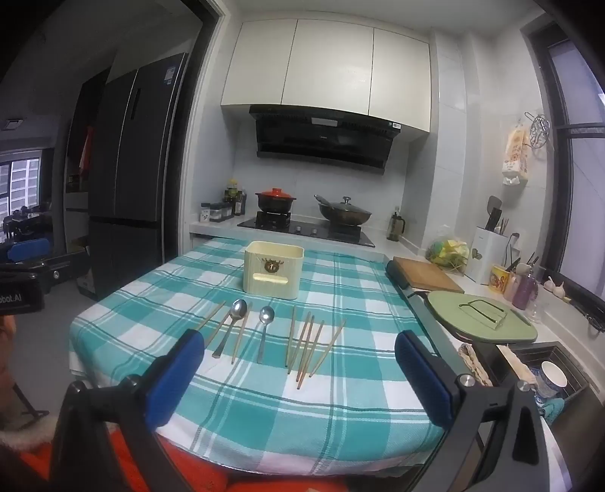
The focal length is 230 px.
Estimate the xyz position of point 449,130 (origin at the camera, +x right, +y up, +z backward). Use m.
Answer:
(0.819, 0.712, -0.909)

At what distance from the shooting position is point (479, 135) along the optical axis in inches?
30.74

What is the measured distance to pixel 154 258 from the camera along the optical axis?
3.818ft

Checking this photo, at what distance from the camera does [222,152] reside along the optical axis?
52.47 inches

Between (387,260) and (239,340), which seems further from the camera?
(387,260)

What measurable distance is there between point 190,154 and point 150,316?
0.88 meters

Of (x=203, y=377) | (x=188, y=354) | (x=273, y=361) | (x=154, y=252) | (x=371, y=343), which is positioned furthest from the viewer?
(x=154, y=252)

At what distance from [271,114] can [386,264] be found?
3.380ft

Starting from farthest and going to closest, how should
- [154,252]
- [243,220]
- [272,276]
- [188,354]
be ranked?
[243,220]
[154,252]
[272,276]
[188,354]

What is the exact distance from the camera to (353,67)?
0.97m

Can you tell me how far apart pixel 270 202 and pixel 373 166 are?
0.72 m

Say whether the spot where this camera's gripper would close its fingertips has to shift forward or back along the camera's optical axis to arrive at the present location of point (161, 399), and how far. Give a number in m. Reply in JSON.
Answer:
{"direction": "back", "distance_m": 0.065}

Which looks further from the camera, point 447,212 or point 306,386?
point 447,212

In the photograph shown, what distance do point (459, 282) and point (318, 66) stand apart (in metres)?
1.35

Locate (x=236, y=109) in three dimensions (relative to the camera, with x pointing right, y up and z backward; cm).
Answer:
(-38.9, 95.9, -119.7)

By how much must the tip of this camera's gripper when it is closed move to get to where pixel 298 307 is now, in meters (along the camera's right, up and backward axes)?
(-0.002, -0.084, -0.481)

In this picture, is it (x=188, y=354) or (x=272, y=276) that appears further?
(x=272, y=276)

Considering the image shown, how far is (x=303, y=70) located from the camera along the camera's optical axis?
1010 mm

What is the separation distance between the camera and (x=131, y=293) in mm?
516

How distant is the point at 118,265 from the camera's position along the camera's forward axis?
1.23 metres

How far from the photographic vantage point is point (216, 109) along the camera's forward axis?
1.09m

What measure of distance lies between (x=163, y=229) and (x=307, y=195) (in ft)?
3.23

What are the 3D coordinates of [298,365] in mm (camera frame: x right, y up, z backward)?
(0, -191, -400)

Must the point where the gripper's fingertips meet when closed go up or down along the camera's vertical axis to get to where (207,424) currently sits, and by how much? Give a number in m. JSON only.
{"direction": "down", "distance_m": 0.187}

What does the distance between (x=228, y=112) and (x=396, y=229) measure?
1364 mm

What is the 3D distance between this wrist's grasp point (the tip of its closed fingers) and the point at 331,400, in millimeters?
272

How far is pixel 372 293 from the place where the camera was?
2.468 ft
